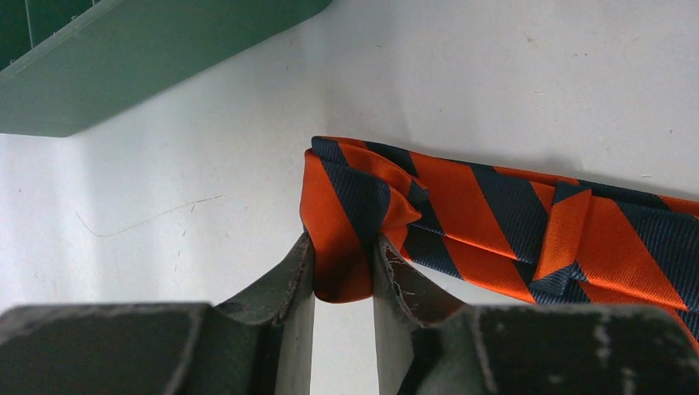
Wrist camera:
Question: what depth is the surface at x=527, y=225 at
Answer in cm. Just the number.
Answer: 15.0

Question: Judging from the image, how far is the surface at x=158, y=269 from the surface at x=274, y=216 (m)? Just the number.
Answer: 0.113

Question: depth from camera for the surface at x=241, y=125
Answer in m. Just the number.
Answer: 0.226

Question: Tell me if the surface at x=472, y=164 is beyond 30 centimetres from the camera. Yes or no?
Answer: No

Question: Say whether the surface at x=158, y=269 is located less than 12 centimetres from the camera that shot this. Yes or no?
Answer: No

